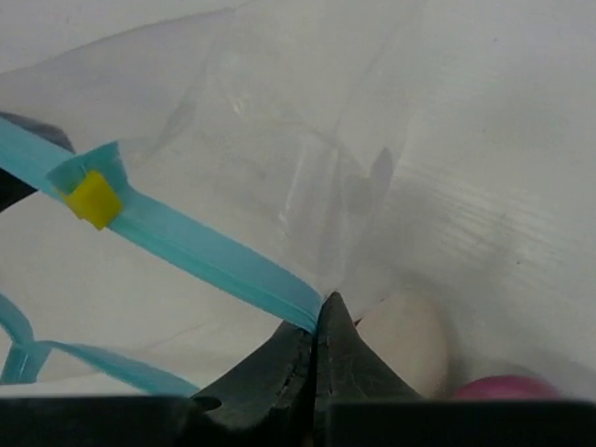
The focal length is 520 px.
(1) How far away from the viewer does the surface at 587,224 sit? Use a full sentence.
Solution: In camera coordinates, the surface at 587,224 has a depth of 0.244m.
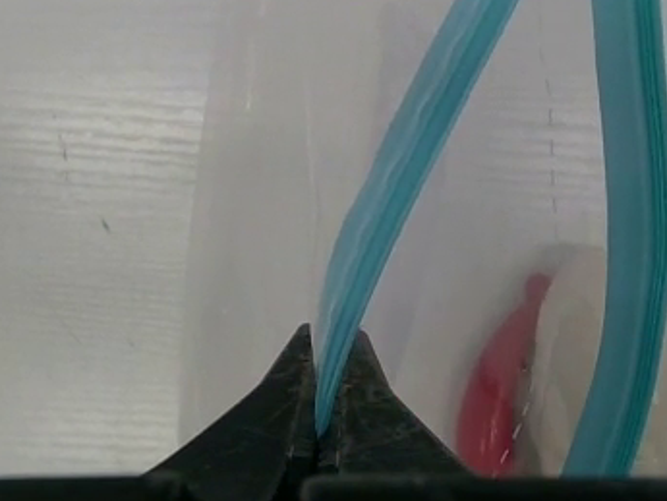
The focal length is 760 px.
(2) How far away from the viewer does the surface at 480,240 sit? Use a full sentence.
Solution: In camera coordinates, the surface at 480,240 has a depth of 0.272m.
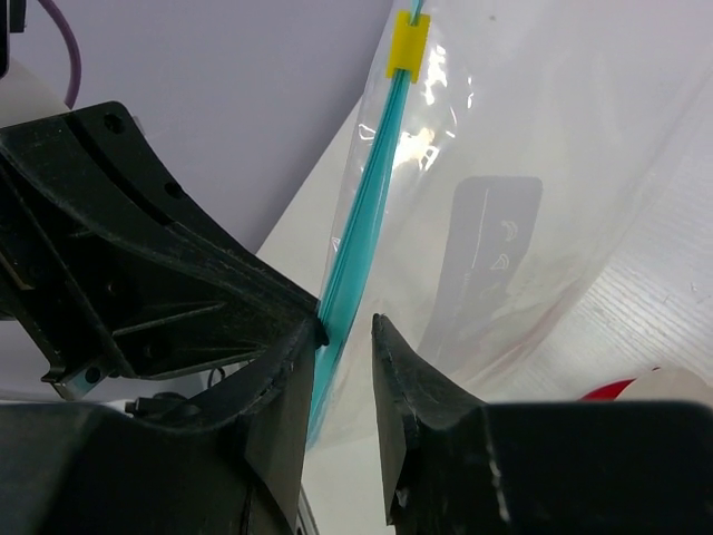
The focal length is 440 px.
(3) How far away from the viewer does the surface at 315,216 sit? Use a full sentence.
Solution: In camera coordinates, the surface at 315,216 has a depth of 0.615m.
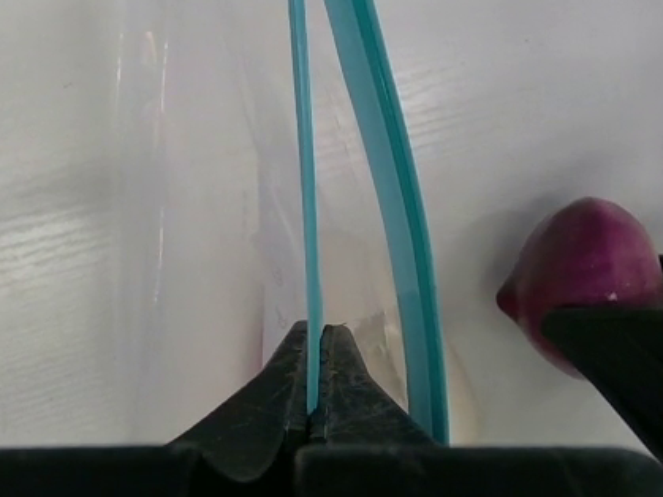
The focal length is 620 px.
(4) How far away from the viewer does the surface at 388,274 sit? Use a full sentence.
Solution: In camera coordinates, the surface at 388,274 has a depth of 0.285m.
